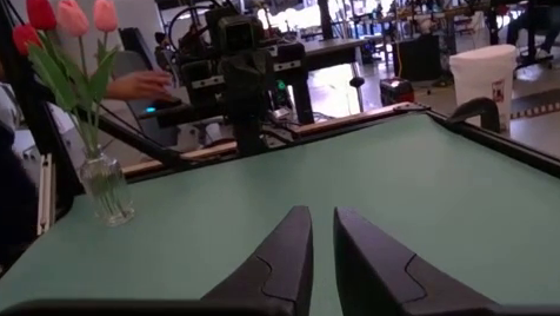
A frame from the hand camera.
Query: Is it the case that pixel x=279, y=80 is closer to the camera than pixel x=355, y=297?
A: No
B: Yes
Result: A
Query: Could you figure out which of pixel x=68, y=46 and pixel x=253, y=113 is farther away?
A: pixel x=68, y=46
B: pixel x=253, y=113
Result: B
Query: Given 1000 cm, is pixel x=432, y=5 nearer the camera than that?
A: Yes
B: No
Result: A
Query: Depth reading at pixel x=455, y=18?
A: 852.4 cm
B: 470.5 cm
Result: B
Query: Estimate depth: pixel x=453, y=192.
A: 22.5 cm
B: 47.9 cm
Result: B
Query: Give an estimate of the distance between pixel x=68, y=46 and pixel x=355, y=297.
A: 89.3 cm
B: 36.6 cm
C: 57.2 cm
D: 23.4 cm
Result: C
